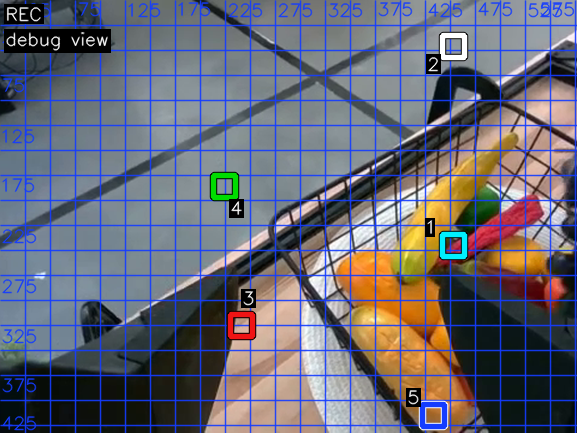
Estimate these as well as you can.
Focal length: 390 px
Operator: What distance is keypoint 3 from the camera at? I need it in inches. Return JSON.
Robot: {"estimate_in": 15.5}
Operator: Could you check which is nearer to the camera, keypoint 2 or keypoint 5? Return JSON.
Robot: {"estimate": "keypoint 5"}
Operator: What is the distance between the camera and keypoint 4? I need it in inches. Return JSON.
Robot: {"estimate_in": 69.2}
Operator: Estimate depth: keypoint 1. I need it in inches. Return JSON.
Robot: {"estimate_in": 14.2}
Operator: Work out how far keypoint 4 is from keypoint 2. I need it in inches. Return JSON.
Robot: {"estimate_in": 65.4}
